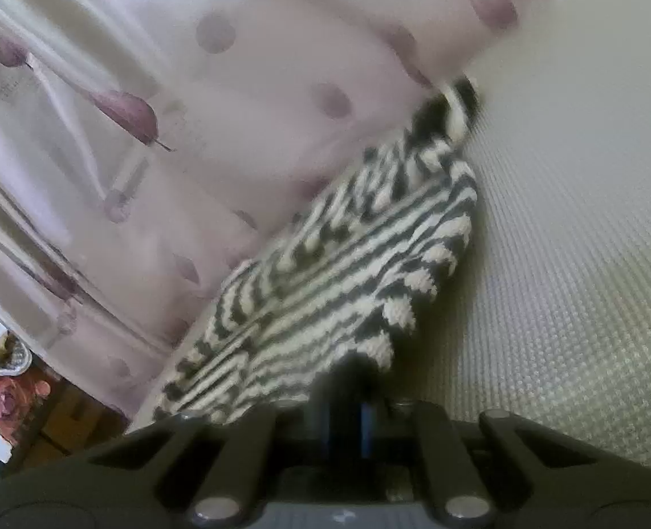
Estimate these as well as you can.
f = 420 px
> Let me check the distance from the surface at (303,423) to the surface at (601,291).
11.0 cm
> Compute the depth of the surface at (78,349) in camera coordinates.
119.1 cm
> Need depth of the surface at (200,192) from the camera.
81.2 cm
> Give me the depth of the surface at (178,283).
97.8 cm
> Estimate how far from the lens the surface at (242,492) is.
5.8 cm
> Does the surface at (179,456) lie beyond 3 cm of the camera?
yes
